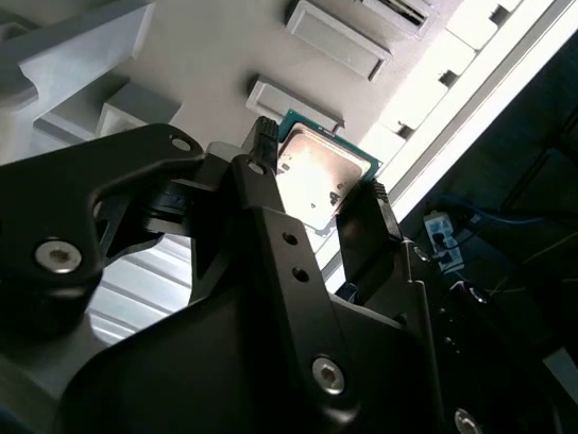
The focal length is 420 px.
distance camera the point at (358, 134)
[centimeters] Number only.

26.3

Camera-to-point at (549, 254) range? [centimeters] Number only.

133.3

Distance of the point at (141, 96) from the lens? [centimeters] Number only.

24.2

